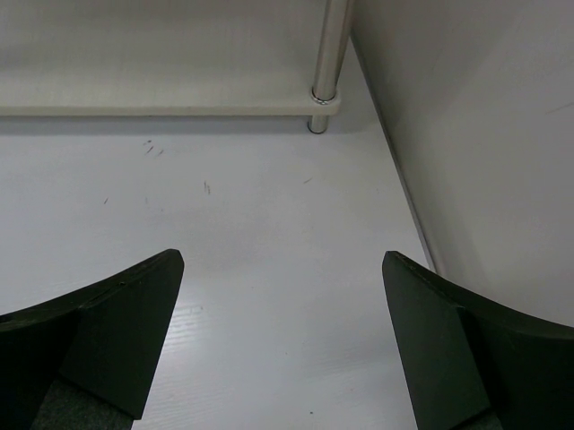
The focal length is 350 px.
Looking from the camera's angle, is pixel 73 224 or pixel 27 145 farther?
pixel 27 145

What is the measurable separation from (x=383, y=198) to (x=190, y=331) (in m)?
0.26

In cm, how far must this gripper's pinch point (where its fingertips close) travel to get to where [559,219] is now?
24.0

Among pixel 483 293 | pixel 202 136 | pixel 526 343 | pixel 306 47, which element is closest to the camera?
pixel 526 343

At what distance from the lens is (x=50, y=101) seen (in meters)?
0.37

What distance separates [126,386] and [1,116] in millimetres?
489

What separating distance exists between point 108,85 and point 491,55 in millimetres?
378

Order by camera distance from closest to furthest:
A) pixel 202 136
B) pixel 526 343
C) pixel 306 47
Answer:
1. pixel 526 343
2. pixel 306 47
3. pixel 202 136

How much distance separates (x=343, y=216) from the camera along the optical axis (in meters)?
0.41

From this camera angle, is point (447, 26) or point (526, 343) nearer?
point (526, 343)

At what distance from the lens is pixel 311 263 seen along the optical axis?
1.296ft

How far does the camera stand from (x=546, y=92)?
25.2 centimetres

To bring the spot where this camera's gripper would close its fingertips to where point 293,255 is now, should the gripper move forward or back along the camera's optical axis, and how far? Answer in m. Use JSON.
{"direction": "forward", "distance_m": 0.248}

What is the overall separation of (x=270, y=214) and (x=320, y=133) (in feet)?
0.41

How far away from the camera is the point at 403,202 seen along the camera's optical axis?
424mm

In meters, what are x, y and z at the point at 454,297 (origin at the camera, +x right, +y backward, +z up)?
(0.042, -0.092, -0.022)

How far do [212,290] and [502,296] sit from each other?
0.30 meters

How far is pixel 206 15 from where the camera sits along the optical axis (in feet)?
1.36

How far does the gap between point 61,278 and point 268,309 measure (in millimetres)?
227

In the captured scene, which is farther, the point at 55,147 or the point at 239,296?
the point at 55,147

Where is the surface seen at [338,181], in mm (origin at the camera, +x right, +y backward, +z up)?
(53, -428, 38)

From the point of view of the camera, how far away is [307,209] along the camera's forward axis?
41.5cm

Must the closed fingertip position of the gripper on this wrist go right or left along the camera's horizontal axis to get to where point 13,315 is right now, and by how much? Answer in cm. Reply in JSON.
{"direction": "left", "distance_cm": 5.9}

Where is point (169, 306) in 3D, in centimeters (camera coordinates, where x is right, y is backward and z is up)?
(-4.9, -13.6, -3.7)

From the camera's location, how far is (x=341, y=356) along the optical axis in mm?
366

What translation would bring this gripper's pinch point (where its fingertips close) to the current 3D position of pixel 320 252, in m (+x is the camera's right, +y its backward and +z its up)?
(0.035, -0.251, -0.026)

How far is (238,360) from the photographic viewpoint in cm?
36.0
